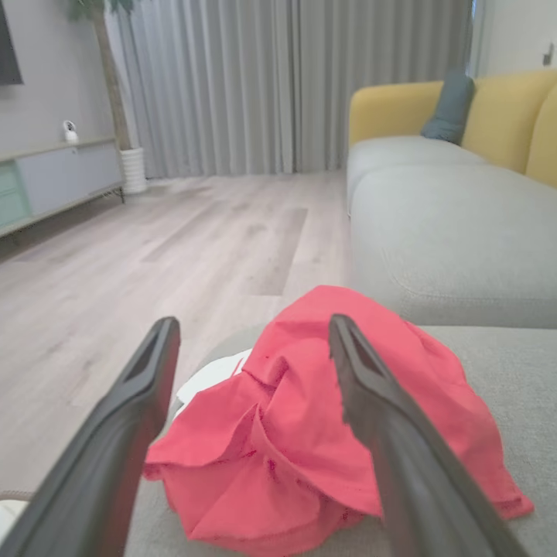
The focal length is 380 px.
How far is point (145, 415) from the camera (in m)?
0.08
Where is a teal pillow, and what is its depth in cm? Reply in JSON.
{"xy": [445, 126], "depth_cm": 209.0}
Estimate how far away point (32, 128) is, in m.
2.50
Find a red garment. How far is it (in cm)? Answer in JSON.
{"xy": [290, 480], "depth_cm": 23.3}
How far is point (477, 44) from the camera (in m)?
2.72
